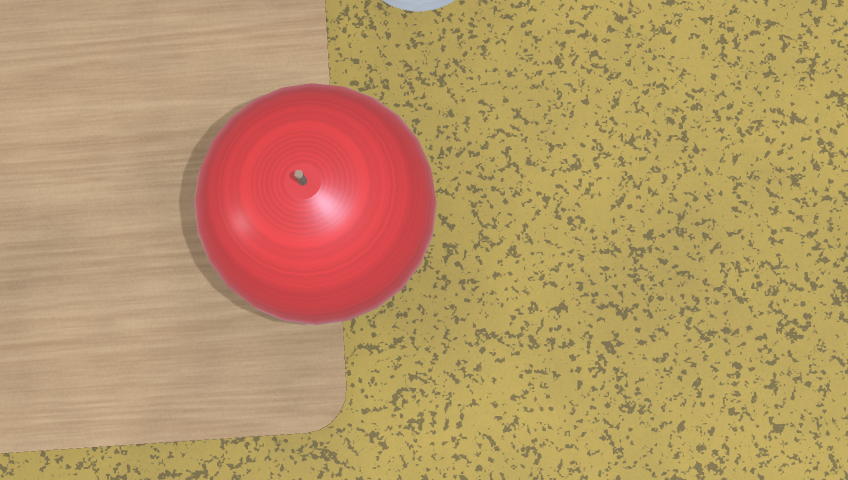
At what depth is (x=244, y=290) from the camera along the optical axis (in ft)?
1.780

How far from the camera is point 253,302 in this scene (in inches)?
21.52

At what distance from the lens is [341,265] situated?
529 millimetres

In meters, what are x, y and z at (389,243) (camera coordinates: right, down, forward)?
(-0.010, 0.001, 0.533)

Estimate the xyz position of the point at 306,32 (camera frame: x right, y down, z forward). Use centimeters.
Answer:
(-4.0, -7.0, 60.4)

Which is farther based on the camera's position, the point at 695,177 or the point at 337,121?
the point at 695,177

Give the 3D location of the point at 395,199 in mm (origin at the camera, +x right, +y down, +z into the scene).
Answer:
(-8, -12, 532)

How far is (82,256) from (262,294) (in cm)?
8.7

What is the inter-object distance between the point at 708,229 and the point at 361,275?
0.125 meters

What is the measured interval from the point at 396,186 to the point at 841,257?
154mm

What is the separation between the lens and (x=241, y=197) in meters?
0.529

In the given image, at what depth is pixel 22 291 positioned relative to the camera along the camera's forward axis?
59.4cm

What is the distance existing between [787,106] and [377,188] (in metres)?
0.151

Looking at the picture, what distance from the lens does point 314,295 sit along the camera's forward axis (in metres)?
0.534

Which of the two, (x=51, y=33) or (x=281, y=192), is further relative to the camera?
(x=51, y=33)

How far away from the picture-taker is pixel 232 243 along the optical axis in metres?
0.533

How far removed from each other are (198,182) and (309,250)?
47 millimetres

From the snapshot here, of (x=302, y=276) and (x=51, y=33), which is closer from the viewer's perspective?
(x=302, y=276)

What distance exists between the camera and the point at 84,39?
0.608 m

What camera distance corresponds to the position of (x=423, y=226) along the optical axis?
0.544 meters

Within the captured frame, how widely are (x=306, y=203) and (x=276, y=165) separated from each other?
1.5 centimetres
